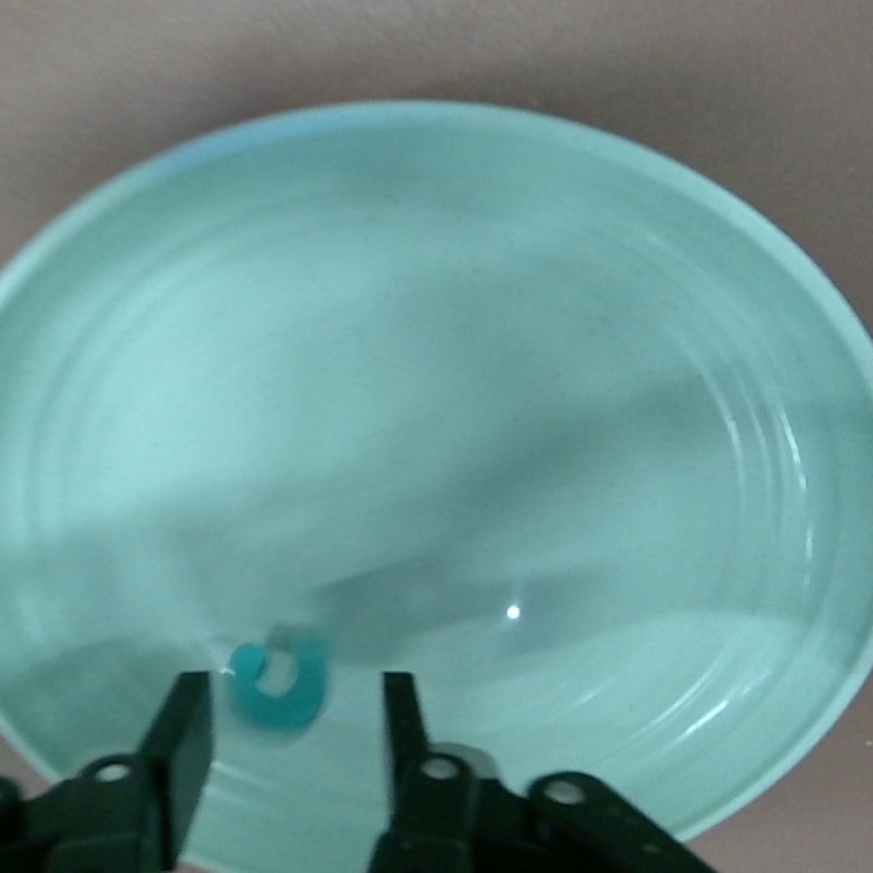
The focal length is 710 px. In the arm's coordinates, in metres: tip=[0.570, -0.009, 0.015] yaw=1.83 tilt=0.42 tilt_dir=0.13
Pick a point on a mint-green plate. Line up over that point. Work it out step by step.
Mint-green plate: pixel (461, 390)
Going straight down, the gripper lands at: (300, 663)
Gap right in the image ≈ 0.035 m
Gap up in the image ≈ 0.073 m
Image right, in the arm's axes = (cos(yaw), sin(yaw)) = (cos(1.83), sin(1.83)) = (-0.256, 0.967)
Image up, in the arm's axes = (-sin(yaw), cos(yaw)) = (-0.967, -0.256)
Move = gap right * image right + gap up * image up = 0.035 * (-0.256, 0.967) + 0.073 * (-0.967, -0.256) = (-0.080, 0.015) m
New position = tip + move = (0.570, -0.009) + (-0.080, 0.015) = (0.490, 0.006) m
Length of the move = sqrt((-0.080)^2 + 0.015^2) = 0.081 m
Lined up before moving (within 0.02 m)? 0.081 >= 0.02, so no
